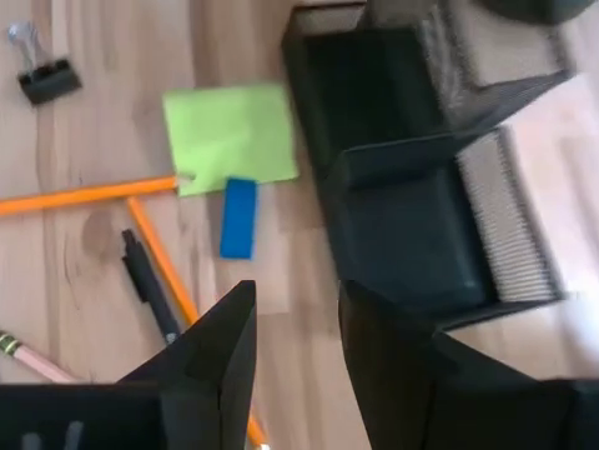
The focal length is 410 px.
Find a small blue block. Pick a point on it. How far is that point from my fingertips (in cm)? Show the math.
Where the fingertips would meet: pixel (304, 296), depth ≈ 10.9 cm
Small blue block: pixel (238, 218), depth ≈ 24.5 cm
Forward = object depth - fingertip depth = 24.5 - 10.9 = 13.6 cm
Right of the fingertips ≈ -2.6 cm
Down from the fingertips ≈ -2.4 cm
Distance = √(forward² + right² + down²) = √(13.6² + (-2.6)² + (-2.4)²) = 14.1 cm
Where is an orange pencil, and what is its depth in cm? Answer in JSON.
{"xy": [20, 204], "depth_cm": 22.4}
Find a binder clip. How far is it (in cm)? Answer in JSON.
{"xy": [45, 75], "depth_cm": 24.5}
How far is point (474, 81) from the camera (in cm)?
18.1
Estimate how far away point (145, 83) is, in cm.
26.3
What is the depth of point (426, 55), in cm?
21.5
